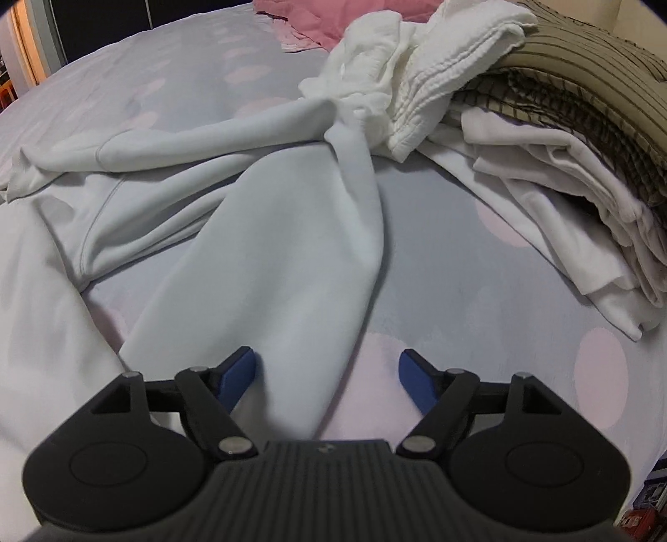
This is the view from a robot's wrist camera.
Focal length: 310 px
Pick the farther one: the spot at x=263, y=271 or the pink pillow located at x=334, y=16. -> pink pillow located at x=334, y=16
In this image, is the spot at x=284, y=181 over 0.27 metres away from the camera? True or false? -> false
Where along the depth axis is the spot at x=575, y=166, counting from the camera, in m? Number only. -> 0.143
Which sits further from the lens, the spot at x=482, y=325 or the spot at x=488, y=206? -> spot at x=488, y=206
What's the camera's distance to the spot at x=103, y=252, in m? Number only. -> 0.180
Are the camera and the spot at x=416, y=122 separated by more than 0.11 metres? True or false? -> true
